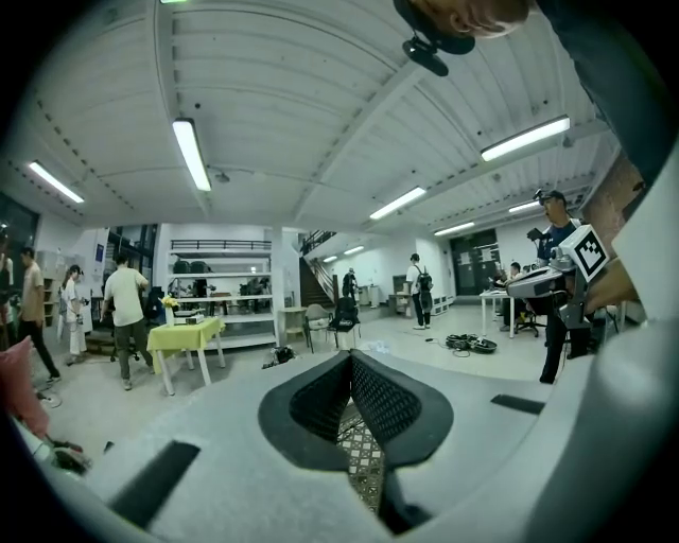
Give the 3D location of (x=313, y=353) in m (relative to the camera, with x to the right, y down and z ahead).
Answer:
(-0.497, 1.319, 2.407)

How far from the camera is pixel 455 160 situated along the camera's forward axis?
6.206 feet

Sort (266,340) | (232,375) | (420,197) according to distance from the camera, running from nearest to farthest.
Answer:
(232,375) < (266,340) < (420,197)

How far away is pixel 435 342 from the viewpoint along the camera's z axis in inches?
96.16

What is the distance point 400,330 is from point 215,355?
142.37 inches

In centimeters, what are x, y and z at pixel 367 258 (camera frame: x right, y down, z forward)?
(84.6, -50.5, 578.9)

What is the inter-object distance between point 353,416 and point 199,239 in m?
8.800

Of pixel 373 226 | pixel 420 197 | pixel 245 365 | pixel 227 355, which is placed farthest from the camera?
pixel 373 226

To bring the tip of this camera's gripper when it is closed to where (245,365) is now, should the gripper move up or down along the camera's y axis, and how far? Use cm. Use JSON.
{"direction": "down", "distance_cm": 128.5}

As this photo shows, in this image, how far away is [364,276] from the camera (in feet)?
19.531

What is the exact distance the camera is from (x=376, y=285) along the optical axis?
5479mm

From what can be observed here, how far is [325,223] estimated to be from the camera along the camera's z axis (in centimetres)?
397.0

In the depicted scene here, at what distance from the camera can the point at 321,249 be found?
604.1cm

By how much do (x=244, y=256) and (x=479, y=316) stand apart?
5.628 meters

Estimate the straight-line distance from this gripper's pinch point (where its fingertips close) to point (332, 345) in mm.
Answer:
2938

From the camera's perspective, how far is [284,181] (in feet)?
7.653

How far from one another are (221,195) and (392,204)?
3037 millimetres

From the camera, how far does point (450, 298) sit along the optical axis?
527.4 cm

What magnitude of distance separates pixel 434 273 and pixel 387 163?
12.784ft

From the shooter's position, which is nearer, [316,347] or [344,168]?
[344,168]

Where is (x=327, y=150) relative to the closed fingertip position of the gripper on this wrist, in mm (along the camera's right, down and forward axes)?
(-229, -1639, 1676)

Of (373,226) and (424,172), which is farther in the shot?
(373,226)

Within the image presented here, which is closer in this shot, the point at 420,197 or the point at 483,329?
the point at 483,329

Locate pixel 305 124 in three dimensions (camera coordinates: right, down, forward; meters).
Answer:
(-0.429, -1.610, 1.361)

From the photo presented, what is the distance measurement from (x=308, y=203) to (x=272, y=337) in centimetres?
257.6

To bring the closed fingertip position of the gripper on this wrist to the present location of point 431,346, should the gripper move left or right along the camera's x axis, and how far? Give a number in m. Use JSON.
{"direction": "right", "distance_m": 1.409}

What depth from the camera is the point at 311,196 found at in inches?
101.32
